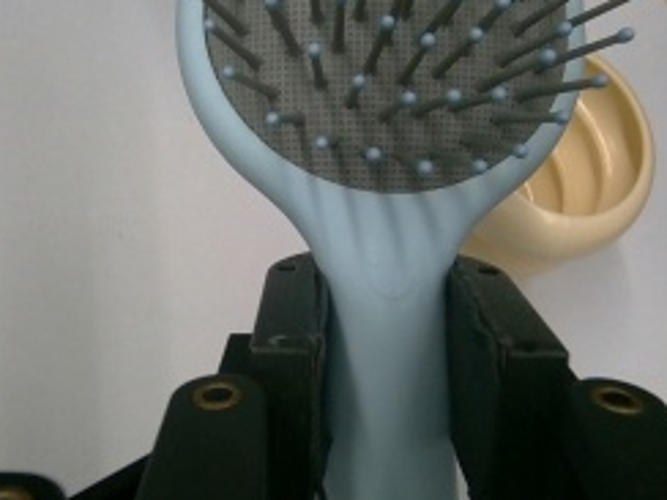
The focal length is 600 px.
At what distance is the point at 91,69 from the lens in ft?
1.024

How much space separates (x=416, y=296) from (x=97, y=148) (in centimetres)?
25.6

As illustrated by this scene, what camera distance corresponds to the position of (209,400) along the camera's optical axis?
0.236 feet

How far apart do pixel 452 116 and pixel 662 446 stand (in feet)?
0.182

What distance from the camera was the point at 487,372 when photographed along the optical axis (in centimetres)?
7.7

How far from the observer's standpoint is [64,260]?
0.285m

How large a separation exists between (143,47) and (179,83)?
28 mm

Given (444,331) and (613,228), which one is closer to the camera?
(444,331)

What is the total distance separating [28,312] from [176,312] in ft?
0.223

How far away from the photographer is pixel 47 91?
0.304 meters

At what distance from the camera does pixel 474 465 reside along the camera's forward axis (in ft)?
0.265

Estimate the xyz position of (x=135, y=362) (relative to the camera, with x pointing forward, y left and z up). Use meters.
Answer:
(0.280, 0.095, -0.054)

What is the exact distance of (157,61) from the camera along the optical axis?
0.322 meters

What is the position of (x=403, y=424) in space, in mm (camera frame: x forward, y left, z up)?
(90, -11, -27)

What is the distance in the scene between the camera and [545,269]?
0.895ft

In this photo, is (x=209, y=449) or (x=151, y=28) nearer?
(x=209, y=449)

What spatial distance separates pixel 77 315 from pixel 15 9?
169 mm

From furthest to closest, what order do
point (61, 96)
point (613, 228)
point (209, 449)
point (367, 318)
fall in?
point (61, 96) > point (613, 228) > point (367, 318) > point (209, 449)

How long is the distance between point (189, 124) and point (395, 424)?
0.854 ft

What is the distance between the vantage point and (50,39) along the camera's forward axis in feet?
1.020

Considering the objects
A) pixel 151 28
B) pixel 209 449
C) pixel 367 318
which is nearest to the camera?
pixel 209 449

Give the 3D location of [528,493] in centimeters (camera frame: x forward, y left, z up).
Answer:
(7.6, -2.5, -3.1)

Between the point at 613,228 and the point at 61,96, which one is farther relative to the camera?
the point at 61,96
